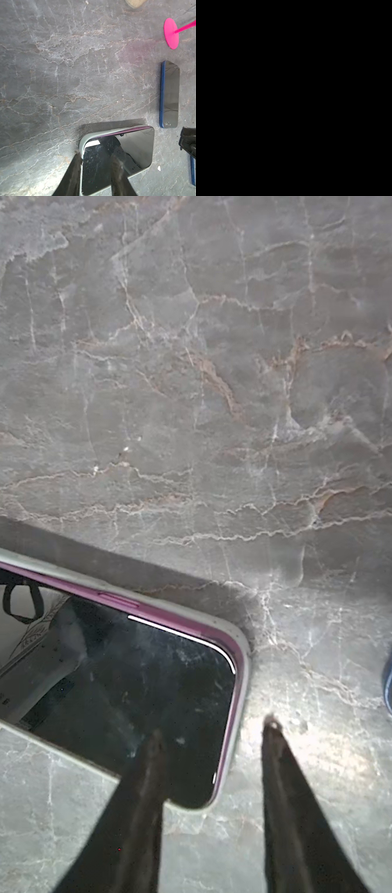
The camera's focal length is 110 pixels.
[request] Is the pale case at (82, 141) left or right of the robot hand?
[reply] left
[request] How far should the end effector advance along its axis to be level with the pale case at (82, 141)?
[reply] ~0.040 metres
